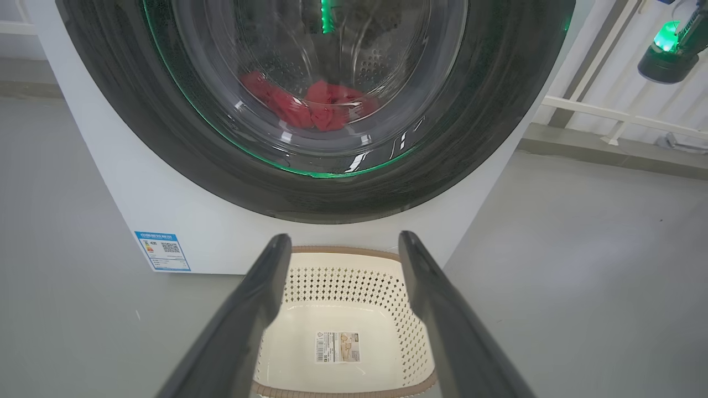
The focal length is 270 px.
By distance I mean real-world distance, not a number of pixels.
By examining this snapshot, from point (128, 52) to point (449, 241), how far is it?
520 mm

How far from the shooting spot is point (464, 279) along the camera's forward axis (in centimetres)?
67.2

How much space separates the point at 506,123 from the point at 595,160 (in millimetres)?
1467

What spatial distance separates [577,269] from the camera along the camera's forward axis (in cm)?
81.1

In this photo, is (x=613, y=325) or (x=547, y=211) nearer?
(x=613, y=325)

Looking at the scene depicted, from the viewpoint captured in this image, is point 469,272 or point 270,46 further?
point 469,272

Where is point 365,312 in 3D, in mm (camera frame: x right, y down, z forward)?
(23, 203, 545)

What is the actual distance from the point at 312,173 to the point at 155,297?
37.4 cm

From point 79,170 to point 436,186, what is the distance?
0.819m

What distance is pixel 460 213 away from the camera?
1.506ft

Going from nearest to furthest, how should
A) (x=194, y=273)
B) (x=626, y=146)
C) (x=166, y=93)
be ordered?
(x=166, y=93) → (x=194, y=273) → (x=626, y=146)

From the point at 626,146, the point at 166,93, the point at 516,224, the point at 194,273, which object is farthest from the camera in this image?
the point at 626,146

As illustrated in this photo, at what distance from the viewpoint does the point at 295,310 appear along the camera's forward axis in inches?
20.36

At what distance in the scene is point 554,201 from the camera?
1.062 meters

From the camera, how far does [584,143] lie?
4.314ft

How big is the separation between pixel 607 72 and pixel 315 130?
150.9 centimetres

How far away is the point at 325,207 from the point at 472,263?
508mm

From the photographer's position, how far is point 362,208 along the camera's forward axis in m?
0.411

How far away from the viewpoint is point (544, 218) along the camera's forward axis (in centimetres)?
97.4

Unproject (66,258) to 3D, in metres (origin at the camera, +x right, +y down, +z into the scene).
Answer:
(-0.535, 0.085, 0.474)

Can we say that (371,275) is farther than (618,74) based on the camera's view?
No

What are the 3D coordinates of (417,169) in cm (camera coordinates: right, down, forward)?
(8.9, -6.1, 38.4)

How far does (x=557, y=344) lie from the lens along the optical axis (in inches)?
23.64
